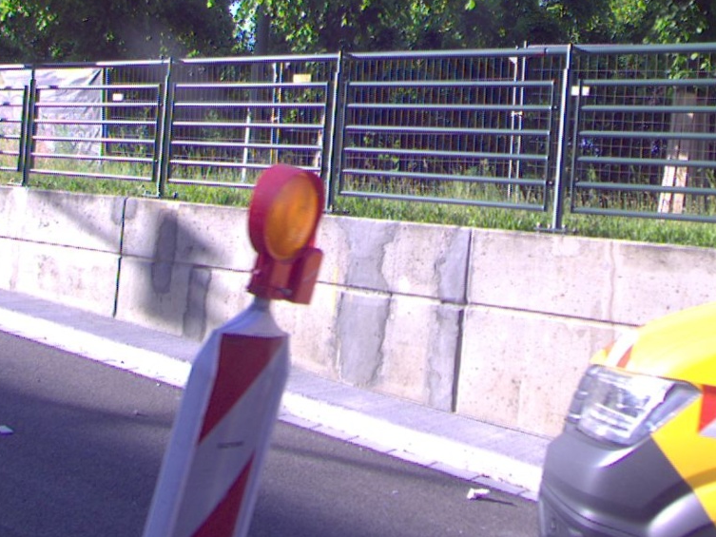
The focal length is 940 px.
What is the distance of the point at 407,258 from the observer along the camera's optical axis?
6.64 m

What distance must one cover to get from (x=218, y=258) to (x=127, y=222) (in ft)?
3.81

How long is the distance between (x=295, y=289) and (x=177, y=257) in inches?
51.0

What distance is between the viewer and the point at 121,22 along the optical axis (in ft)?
64.8

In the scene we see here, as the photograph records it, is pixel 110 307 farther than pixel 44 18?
No

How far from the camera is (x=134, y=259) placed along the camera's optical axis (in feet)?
27.2

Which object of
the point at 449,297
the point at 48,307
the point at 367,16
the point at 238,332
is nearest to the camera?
the point at 449,297

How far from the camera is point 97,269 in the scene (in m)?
8.55

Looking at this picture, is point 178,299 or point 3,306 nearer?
point 178,299

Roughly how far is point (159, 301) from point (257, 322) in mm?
1104

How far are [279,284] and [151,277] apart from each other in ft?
4.67

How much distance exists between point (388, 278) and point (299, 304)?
0.86m

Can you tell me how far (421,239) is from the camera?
21.5 ft

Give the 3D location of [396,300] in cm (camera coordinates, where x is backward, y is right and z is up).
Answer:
(-668, 28, -21)

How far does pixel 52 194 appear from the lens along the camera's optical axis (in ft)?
33.4

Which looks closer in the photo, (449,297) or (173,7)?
(449,297)

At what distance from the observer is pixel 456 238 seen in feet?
21.0

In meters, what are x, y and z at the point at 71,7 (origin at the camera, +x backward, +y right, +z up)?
(-19.78, -6.08, 5.35)

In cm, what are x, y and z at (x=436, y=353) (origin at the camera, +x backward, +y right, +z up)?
(-647, 54, -55)

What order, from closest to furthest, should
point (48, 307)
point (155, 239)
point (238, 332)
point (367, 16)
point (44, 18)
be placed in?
1. point (238, 332)
2. point (155, 239)
3. point (48, 307)
4. point (367, 16)
5. point (44, 18)

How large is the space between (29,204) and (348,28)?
29.1 ft

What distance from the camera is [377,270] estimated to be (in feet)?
22.1

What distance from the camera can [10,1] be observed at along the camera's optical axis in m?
18.5
